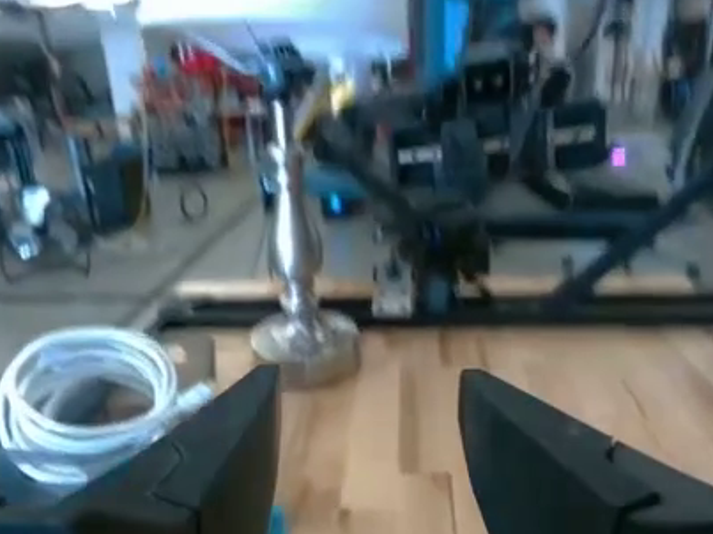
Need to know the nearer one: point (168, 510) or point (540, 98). point (168, 510)
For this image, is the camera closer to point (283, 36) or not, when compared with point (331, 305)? yes
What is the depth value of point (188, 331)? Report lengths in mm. 772 mm
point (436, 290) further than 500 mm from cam yes
